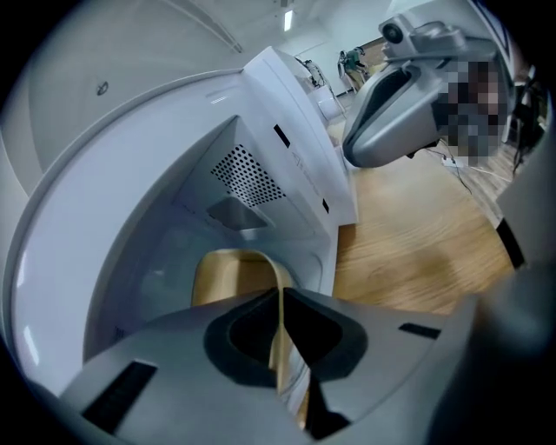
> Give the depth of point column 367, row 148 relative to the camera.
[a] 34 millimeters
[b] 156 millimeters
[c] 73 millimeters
c
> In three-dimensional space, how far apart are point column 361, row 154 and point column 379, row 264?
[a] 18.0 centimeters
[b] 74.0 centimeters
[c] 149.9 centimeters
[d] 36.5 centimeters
a
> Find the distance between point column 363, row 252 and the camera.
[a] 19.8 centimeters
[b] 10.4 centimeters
a
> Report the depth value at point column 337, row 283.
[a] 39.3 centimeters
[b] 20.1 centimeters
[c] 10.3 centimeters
b
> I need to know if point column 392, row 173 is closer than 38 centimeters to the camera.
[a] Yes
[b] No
a
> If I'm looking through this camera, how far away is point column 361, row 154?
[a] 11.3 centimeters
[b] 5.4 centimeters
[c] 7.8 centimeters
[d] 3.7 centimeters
c
